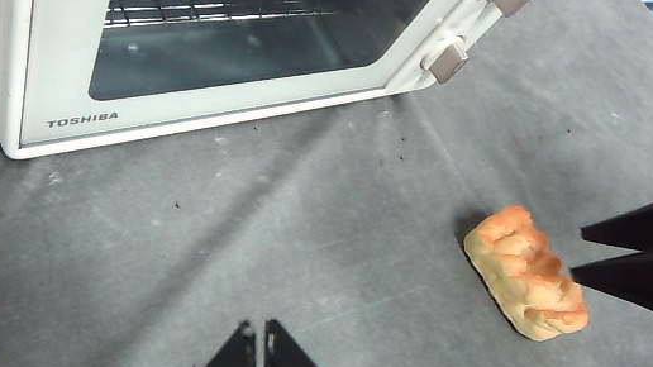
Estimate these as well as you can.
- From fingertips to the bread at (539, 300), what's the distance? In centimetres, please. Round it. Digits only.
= 36
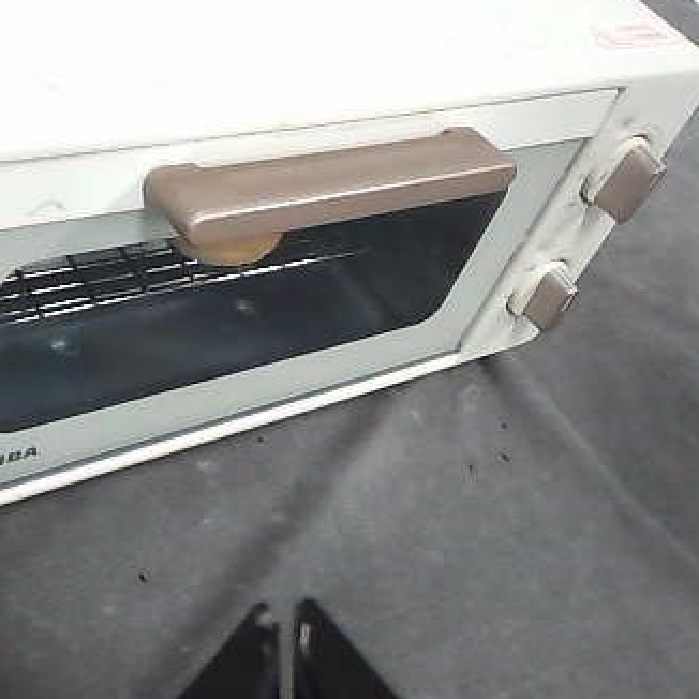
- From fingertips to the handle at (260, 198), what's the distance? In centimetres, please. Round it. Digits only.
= 18
